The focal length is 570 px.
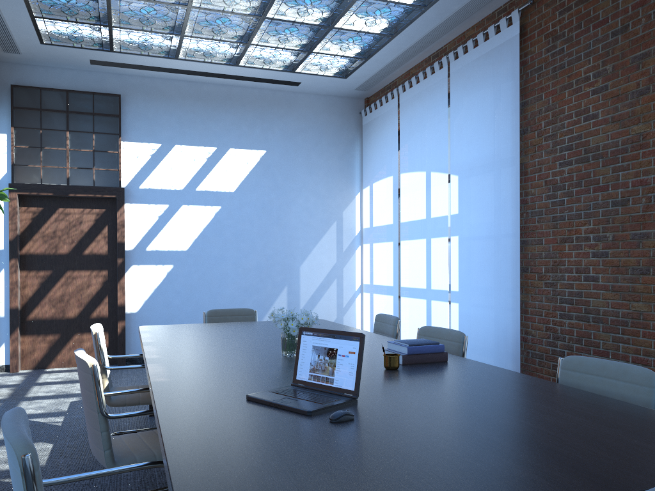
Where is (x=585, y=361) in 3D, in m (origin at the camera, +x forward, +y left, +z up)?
(2.72, -1.24, -0.45)

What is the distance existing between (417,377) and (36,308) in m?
6.35

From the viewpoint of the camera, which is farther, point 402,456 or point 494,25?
point 494,25

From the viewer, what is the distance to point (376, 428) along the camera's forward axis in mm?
1945

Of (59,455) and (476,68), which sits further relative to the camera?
(476,68)

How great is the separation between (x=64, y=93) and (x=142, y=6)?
2.39 m

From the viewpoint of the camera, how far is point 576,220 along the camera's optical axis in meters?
4.78

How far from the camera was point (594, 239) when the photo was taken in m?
4.60

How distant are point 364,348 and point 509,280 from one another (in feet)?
7.65

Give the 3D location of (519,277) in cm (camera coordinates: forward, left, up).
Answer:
(537, -182, -9)

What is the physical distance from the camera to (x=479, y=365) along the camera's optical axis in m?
3.15

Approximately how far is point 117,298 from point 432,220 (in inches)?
173

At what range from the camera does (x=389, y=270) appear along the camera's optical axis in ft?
26.3

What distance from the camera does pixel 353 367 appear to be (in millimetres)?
2341

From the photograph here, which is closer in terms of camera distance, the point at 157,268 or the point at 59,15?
the point at 59,15

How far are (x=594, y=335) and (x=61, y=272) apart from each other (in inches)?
255

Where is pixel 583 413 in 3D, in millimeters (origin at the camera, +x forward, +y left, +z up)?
(2126, -958, -547)

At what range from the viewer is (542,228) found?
204 inches

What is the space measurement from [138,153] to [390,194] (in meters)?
3.55

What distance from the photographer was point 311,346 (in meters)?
2.53

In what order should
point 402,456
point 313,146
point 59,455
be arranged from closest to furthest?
point 402,456 < point 59,455 < point 313,146

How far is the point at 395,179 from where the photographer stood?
781cm

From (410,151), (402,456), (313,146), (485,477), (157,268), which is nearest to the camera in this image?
(485,477)
